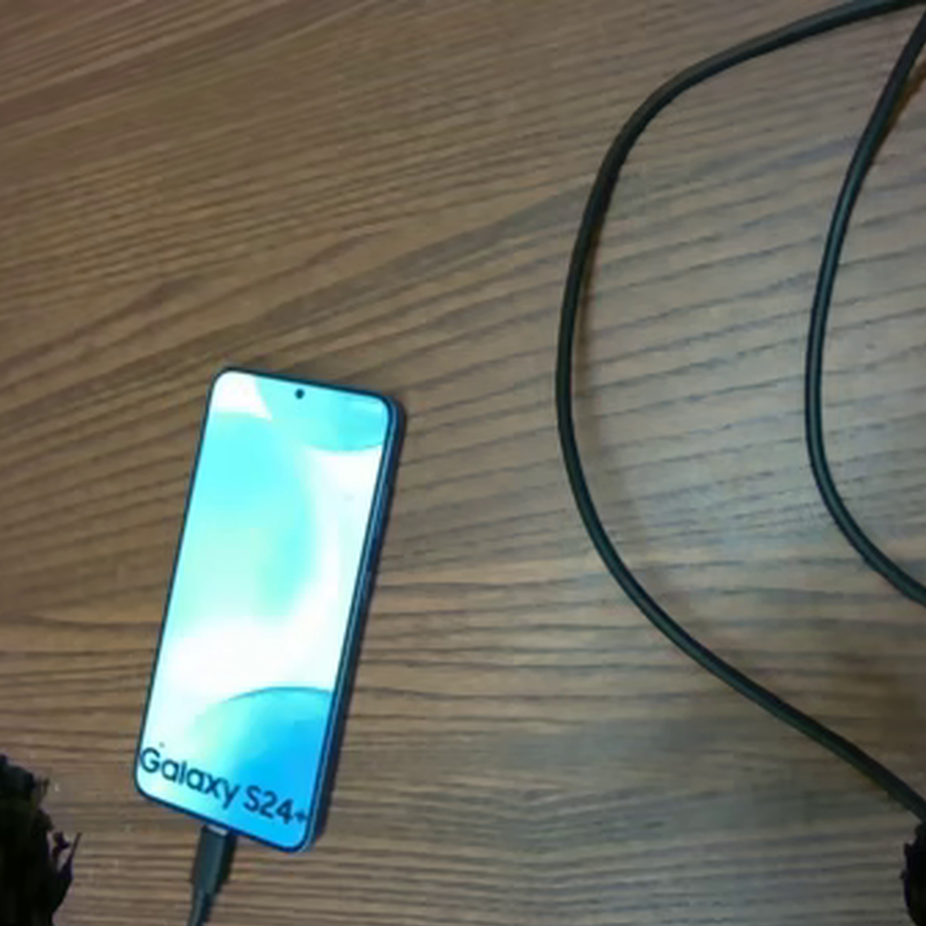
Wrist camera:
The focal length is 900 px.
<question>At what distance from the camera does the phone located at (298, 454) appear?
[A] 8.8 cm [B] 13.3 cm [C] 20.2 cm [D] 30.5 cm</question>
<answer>D</answer>
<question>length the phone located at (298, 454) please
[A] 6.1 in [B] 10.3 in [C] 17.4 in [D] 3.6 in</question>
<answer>A</answer>
